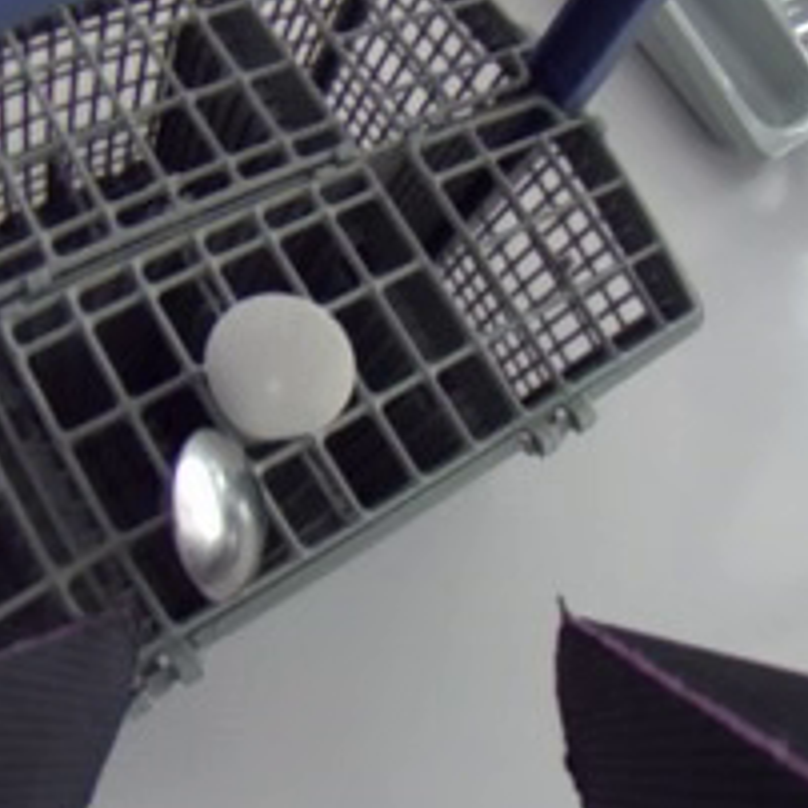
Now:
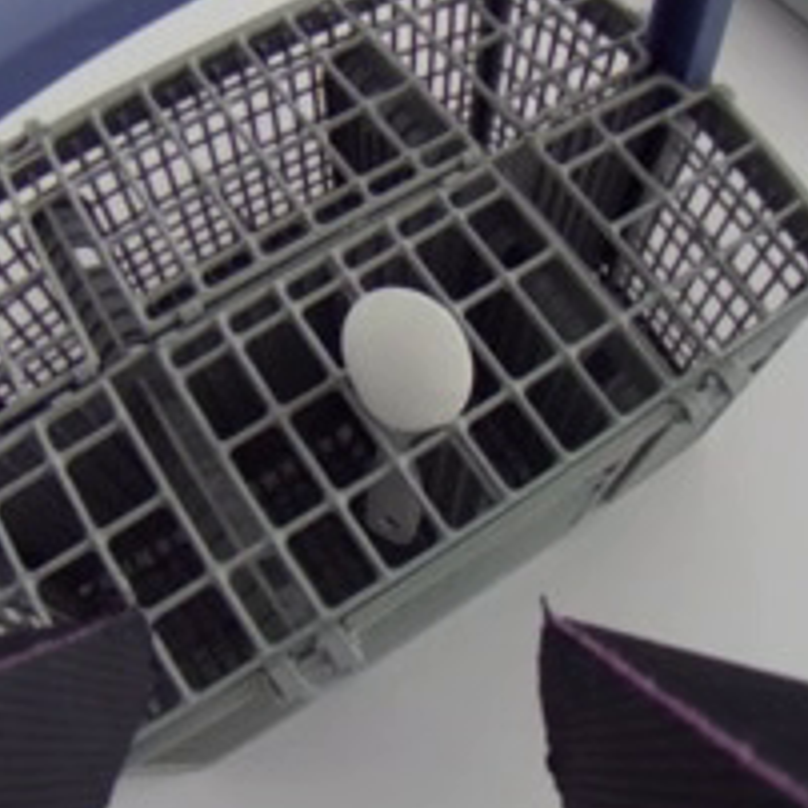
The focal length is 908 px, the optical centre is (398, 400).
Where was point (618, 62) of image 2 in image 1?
[490, 72]
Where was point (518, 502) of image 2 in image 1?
[370, 522]
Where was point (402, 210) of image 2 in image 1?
[270, 198]
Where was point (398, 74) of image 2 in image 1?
[276, 49]
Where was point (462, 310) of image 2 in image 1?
[332, 316]
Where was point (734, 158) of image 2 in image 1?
[596, 191]
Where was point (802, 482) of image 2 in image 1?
[582, 497]
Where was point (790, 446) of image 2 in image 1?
[574, 461]
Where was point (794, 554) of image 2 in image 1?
[570, 566]
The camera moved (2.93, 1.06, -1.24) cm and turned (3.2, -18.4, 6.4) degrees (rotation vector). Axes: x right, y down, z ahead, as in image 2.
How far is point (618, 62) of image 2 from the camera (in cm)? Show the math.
In image 1: (490, 72)
Lens distortion: too large to triangulate
Estimated depth: about 23.3 cm
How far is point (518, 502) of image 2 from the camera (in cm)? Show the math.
In image 1: (370, 522)
Lens distortion: small
Corrected for the turn = (370, 522) rotated by (-3.2, 18.4, -6.4) degrees = (688, 567)
Disparity in x = 688 - 518 = 170 px
Pixels from centre = 688 - 398 = 290 px
Depth = (focal length * move right - pixels from centre * move ahead) / disparity = (908 * 2.93 - 290 * (-1.24)) / 170 = (2660.44 - (-359.6)) / 170 = 3020.04 / 170 = 17.8 cm
